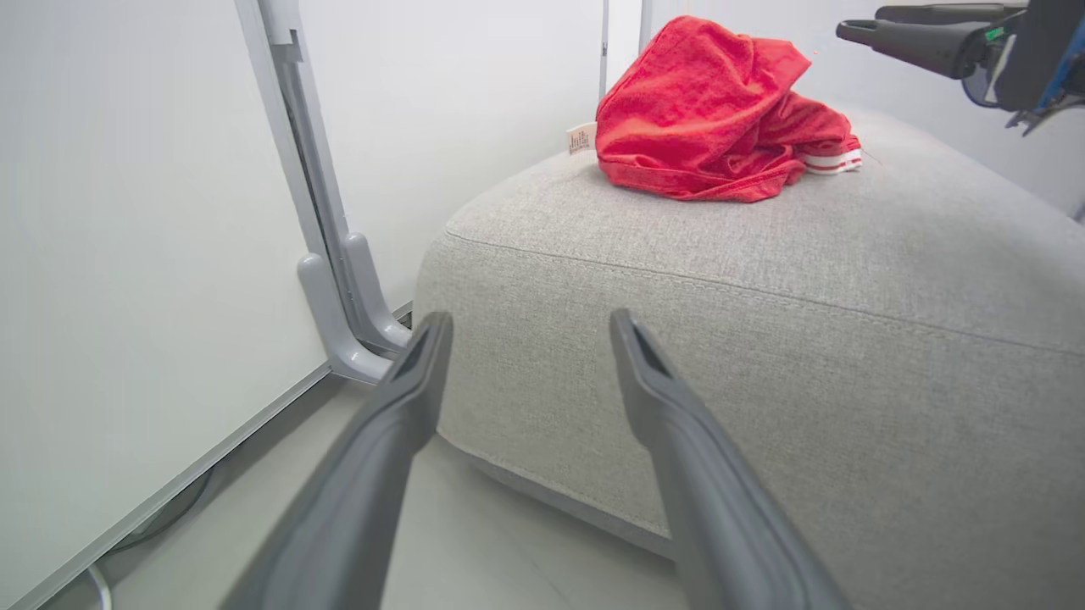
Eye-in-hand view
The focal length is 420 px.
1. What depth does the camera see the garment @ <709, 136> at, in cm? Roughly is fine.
30cm.
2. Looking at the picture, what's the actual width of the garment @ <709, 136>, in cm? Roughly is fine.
13cm.
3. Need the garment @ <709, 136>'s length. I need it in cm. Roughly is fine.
21cm.
